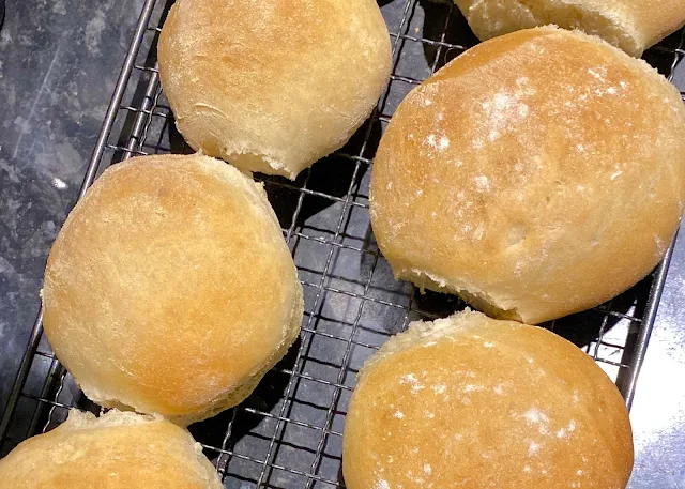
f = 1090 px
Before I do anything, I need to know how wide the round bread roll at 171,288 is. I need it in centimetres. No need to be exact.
10 centimetres
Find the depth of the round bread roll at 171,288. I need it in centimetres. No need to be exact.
42 centimetres
